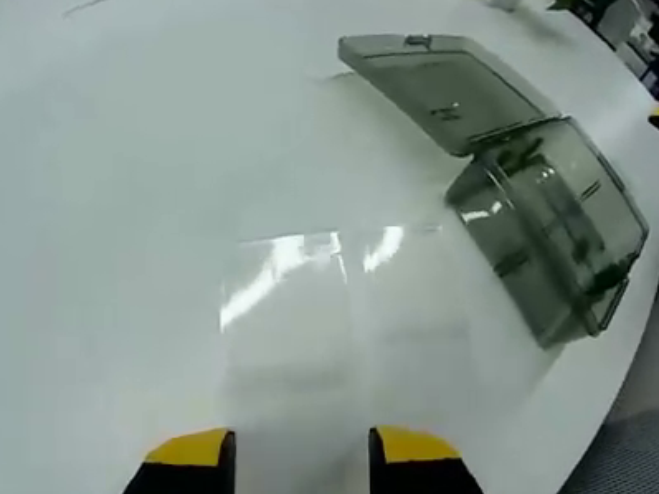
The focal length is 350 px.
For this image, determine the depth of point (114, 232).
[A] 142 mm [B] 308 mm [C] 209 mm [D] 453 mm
[A] 142 mm
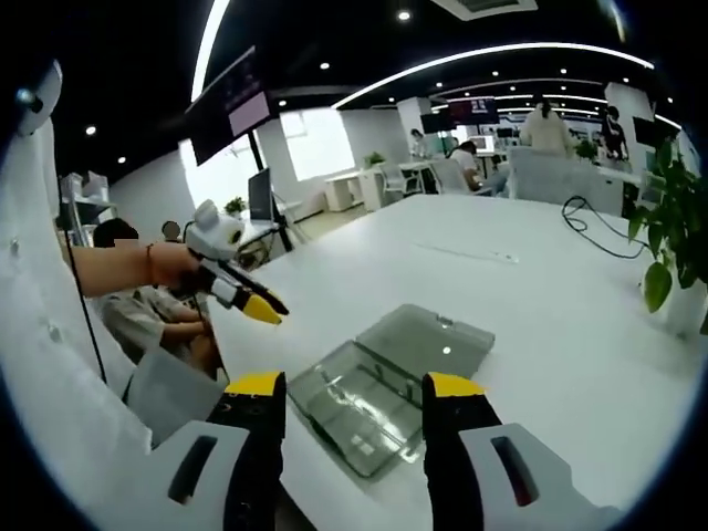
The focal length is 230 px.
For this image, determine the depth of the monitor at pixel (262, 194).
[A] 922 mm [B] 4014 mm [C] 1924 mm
[A] 922 mm
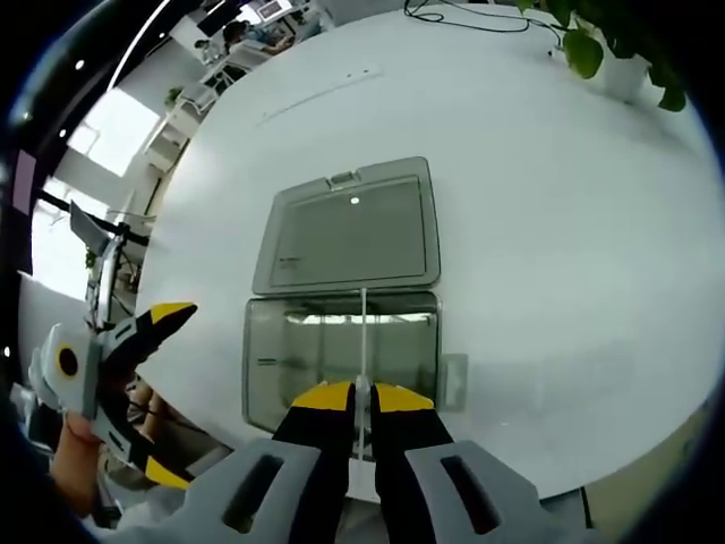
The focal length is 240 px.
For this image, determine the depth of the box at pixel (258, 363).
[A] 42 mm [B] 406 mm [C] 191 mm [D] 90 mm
[C] 191 mm
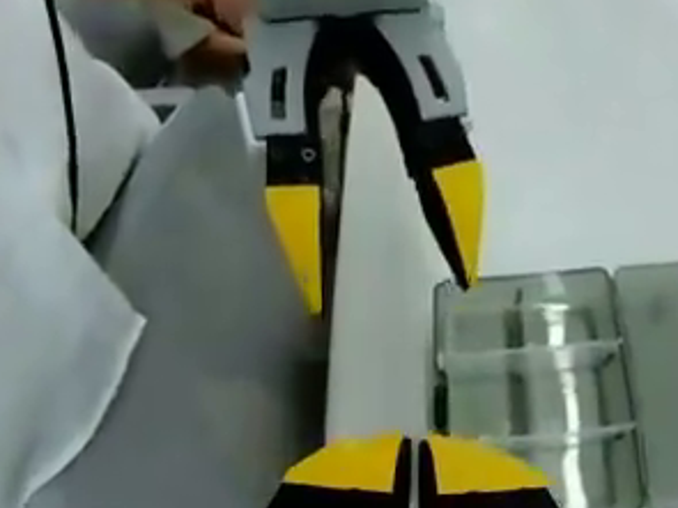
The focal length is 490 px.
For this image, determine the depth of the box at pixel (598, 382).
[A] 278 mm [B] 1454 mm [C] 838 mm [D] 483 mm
[A] 278 mm
